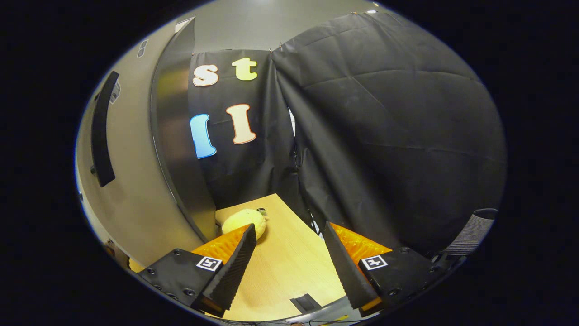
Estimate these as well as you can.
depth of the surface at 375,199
About 0.61 metres.
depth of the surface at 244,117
About 0.93 metres.
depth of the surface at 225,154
About 0.87 metres.
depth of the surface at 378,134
About 0.52 metres.
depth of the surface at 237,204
About 0.97 metres.
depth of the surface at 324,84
About 0.64 metres.
